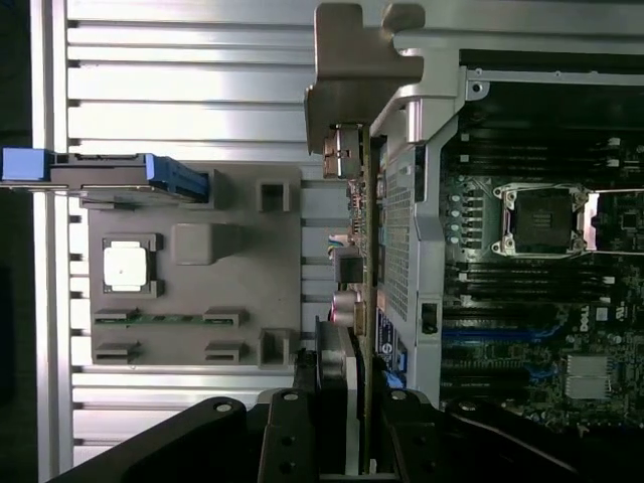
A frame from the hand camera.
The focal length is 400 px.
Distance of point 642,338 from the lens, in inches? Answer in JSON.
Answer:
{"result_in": 15.9}
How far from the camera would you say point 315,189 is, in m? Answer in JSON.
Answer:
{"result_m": 0.411}
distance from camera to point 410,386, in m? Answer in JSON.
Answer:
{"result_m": 0.260}
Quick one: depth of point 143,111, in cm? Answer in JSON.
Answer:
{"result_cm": 40.6}
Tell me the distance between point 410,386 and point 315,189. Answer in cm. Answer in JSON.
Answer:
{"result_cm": 22.3}
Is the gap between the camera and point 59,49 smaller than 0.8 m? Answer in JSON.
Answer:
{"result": true}
